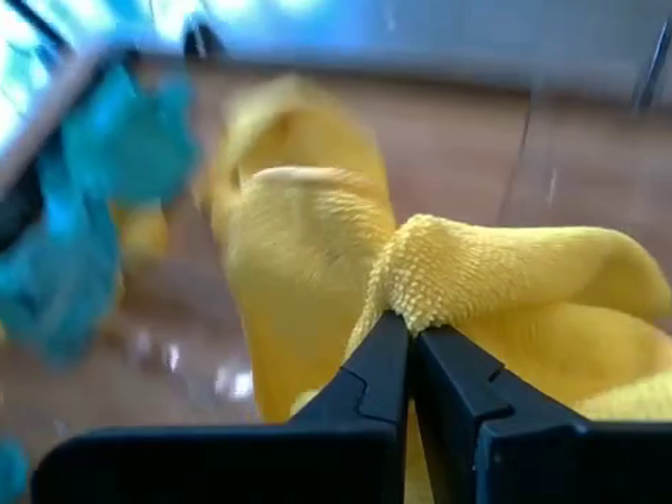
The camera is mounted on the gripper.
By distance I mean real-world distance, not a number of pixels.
Kindly provide the distance between the spot at pixel (x=436, y=431) and the spot at pixel (x=472, y=213). 40.0 centimetres
Find the distance between the spot at pixel (x=339, y=395) and the camera. 6.6 centimetres
please estimate depth for the spot at pixel (x=472, y=213) 45.4 centimetres
What's the depth of the spot at pixel (x=436, y=431) in this frame? 8.0 centimetres
